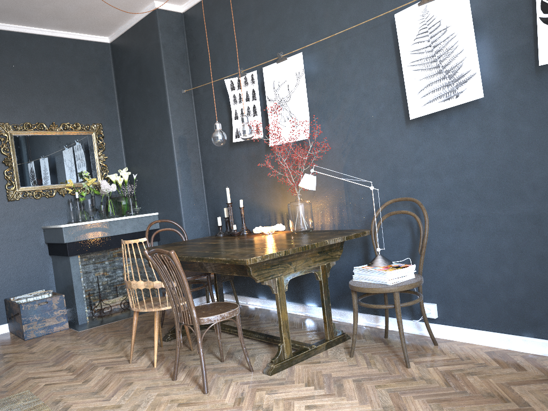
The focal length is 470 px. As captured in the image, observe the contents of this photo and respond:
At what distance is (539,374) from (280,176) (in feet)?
7.76

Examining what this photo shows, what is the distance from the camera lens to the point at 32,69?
486 cm

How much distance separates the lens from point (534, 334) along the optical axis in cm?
264

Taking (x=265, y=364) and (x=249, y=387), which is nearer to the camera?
(x=249, y=387)

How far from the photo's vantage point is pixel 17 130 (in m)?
4.73

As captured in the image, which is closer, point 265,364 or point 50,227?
point 265,364

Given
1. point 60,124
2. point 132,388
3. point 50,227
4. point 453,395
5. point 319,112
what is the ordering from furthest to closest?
1. point 60,124
2. point 50,227
3. point 319,112
4. point 132,388
5. point 453,395

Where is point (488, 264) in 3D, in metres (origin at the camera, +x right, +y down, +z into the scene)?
(1.26, 0.30, 2.78)

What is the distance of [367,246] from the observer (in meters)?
3.42

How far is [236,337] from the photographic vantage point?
11.6 feet

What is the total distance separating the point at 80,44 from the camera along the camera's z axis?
5.20 meters

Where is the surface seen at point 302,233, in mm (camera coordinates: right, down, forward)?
(207, 147, 3489)

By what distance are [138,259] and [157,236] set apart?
0.44 m

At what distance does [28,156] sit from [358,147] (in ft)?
11.1

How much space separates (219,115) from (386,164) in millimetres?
1937

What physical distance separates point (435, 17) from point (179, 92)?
8.97 ft

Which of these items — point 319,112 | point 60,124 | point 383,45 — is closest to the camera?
point 383,45

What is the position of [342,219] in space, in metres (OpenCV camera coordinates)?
(0.52, 0.05, 3.57)

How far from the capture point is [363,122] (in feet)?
10.9

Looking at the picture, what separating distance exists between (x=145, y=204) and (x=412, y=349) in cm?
339

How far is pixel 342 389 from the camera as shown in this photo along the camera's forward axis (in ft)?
8.05

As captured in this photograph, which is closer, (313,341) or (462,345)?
(462,345)

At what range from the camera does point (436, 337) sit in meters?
3.05
